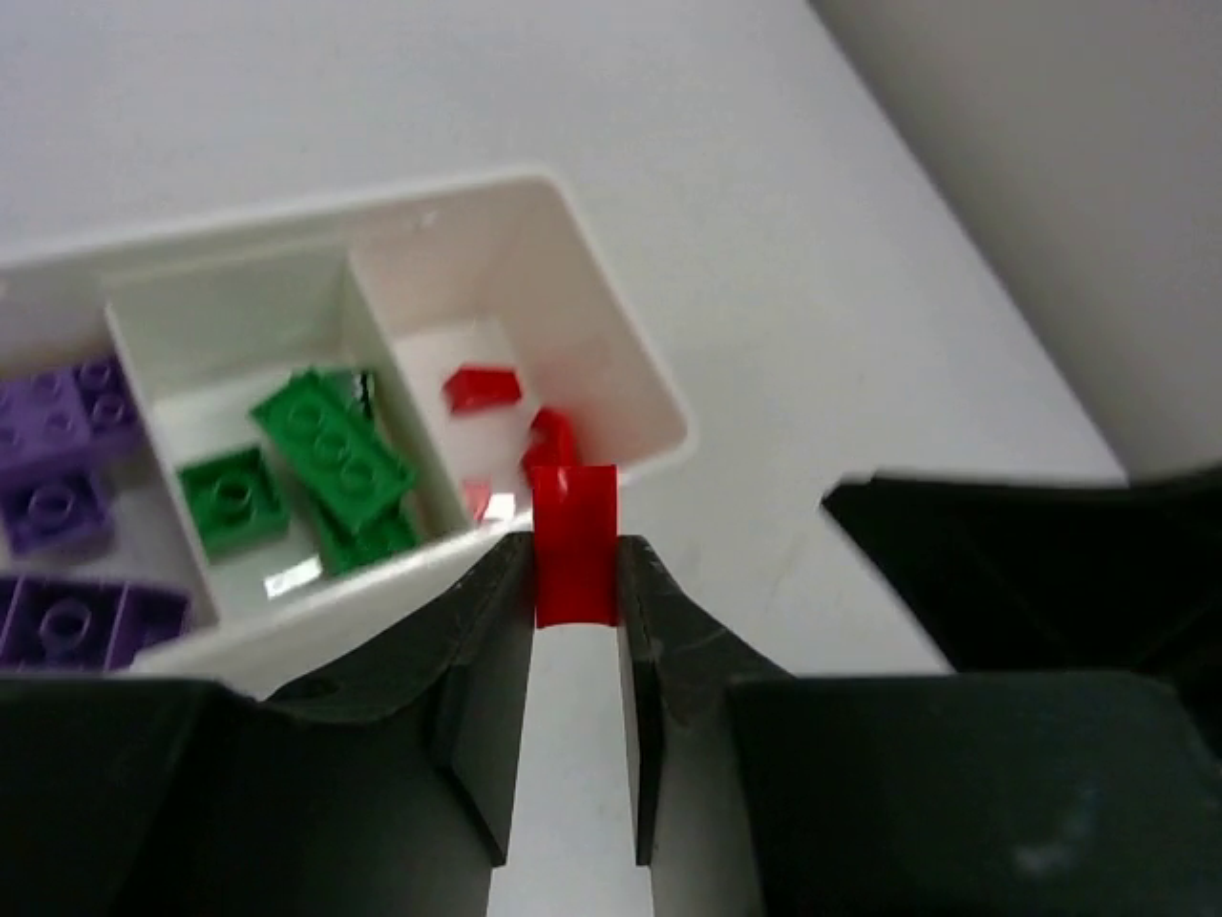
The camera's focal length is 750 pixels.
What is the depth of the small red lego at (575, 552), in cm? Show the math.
True size: about 3.1 cm
Edge pixels: (573, 468), (577, 622)
Apparent size = sqrt((577 - 573)^2 + (622 - 468)^2) = 154 px
Depth = focal length * true size / apparent size = 750 * 3.1 / 154 = 15.1 cm
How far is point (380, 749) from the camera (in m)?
0.05
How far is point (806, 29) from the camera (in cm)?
59.7
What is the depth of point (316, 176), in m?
0.38
